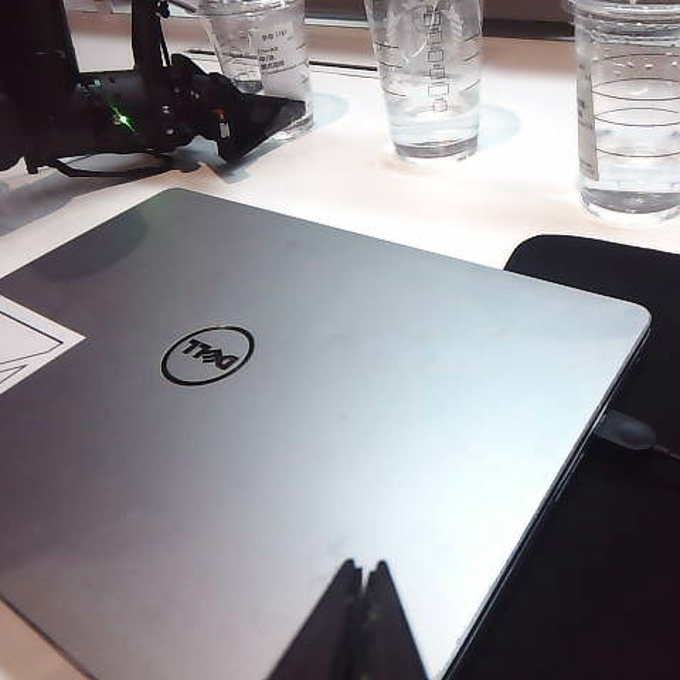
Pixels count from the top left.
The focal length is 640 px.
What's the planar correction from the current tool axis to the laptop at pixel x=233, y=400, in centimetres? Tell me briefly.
Shift 7.4 cm to the left and 7.8 cm down.
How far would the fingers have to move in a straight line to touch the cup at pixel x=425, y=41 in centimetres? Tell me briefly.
The fingertips are 39.1 cm from the cup at pixel x=425, y=41.
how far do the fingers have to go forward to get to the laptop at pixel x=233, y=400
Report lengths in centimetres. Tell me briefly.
14.8 cm more.
